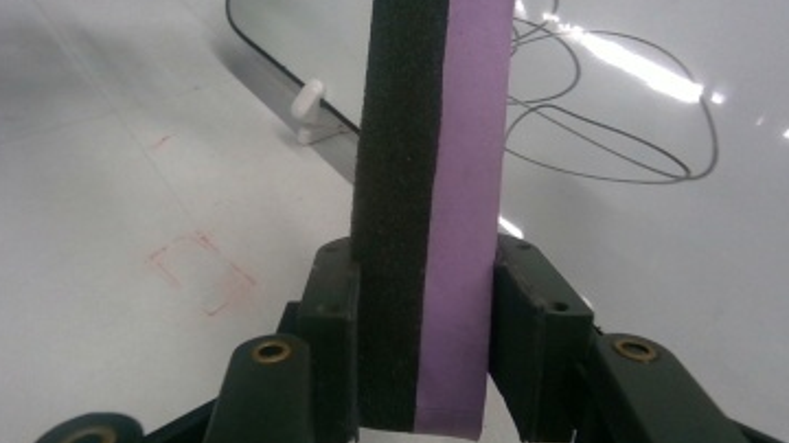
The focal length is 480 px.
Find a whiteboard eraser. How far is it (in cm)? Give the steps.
Position in the image: (430, 191)
Endpoints: (353, 202), (499, 212)
Size in pixels = √((499 − 353)² + (212 − 202)²) = 146 px
Real size ≈ 2.8 cm
Distance from the camera = focal length × real size ÷ size in pixels = 480 × 2.8 ÷ 146 = 9.2 cm
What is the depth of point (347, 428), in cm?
7.6
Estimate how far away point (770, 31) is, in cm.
15.3
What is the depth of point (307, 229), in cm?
22.7
